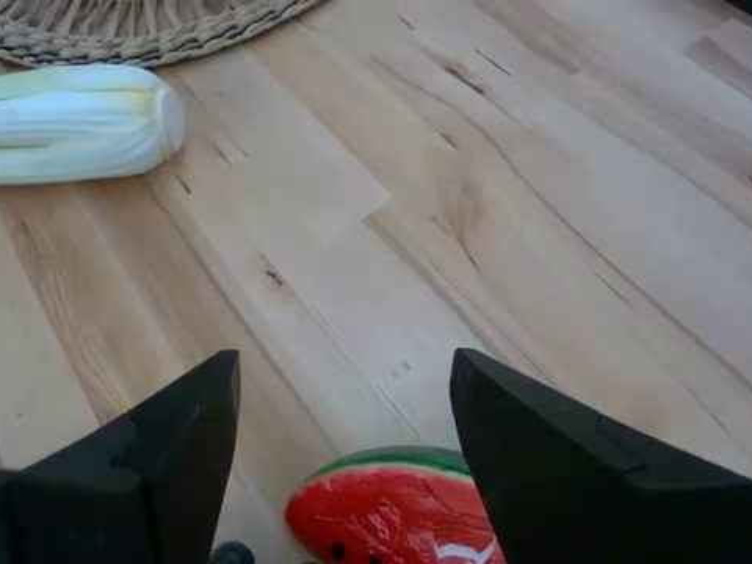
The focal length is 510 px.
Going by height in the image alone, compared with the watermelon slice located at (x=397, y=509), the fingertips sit higher.
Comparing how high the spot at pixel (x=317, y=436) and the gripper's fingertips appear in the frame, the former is lower.
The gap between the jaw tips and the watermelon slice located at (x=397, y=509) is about 87 mm.
